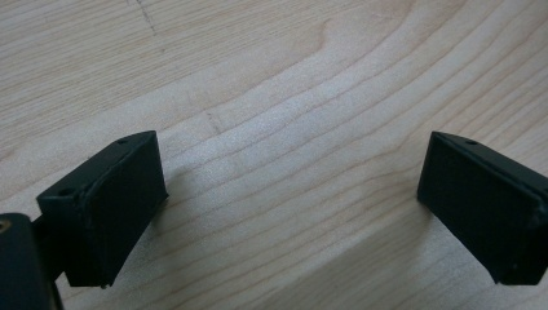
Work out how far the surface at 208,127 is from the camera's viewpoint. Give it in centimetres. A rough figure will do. The surface at 208,127 appears at a camera distance of 11 cm.
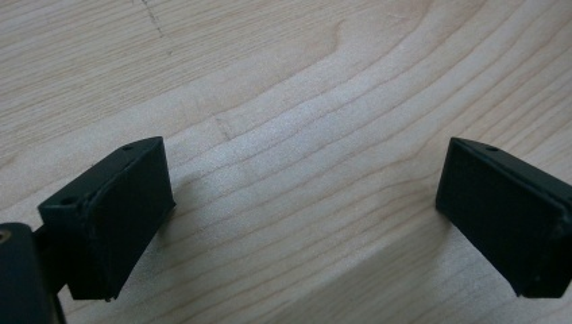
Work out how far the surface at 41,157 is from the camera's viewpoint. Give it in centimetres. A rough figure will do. The surface at 41,157 appears at a camera distance of 10 cm.
